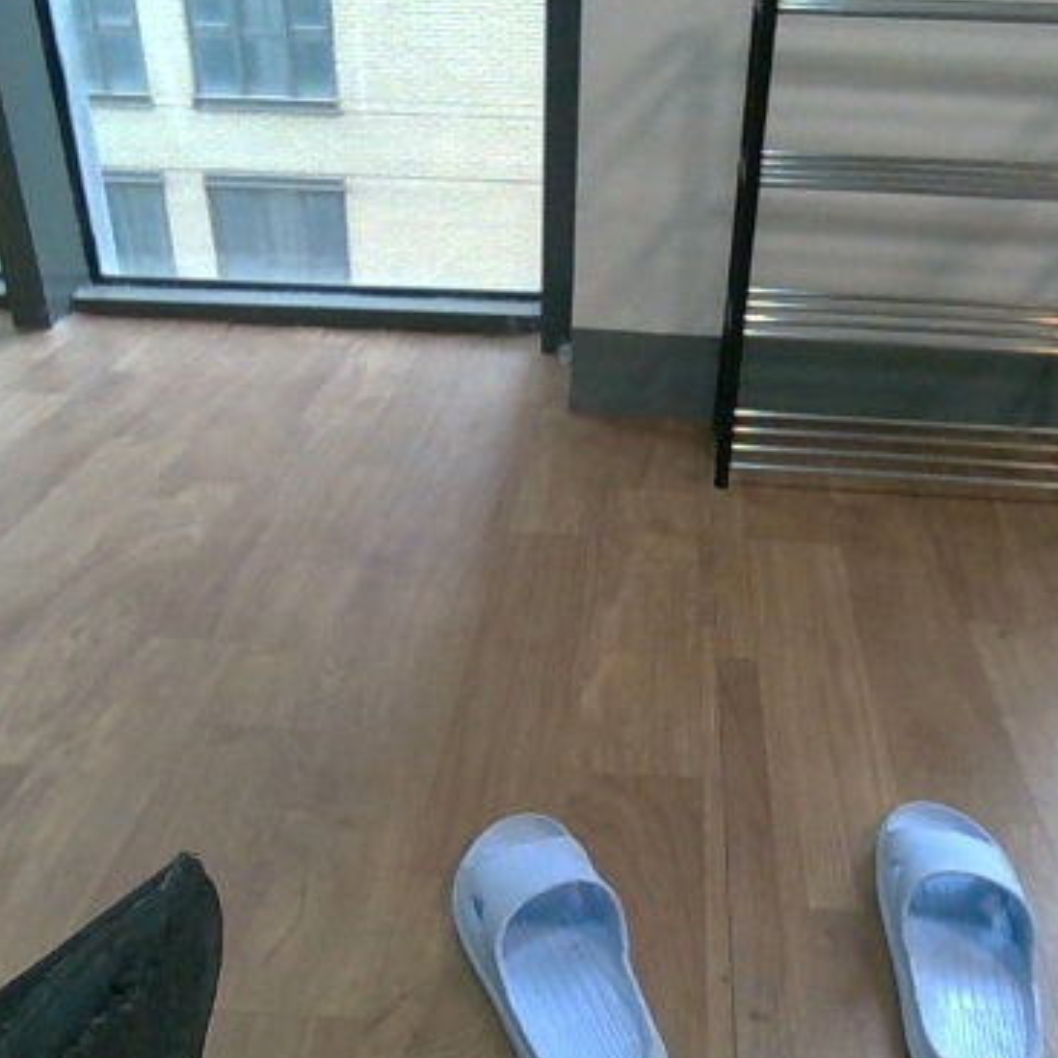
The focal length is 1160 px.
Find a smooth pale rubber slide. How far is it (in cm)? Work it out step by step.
Position in the image: (952, 897)
Opposite edges: (895, 969), (1037, 941)
Apparent size = √((1037 - 895)² + (969 - 941)²) = 145 px
Real size ≈ 9.5 cm
Distance from the camera = focal length × real size / apparent size = 1160 × 9.5 / 145 = 76.0 cm
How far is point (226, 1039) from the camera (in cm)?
69.6
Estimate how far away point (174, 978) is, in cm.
9.0
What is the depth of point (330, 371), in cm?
170.1
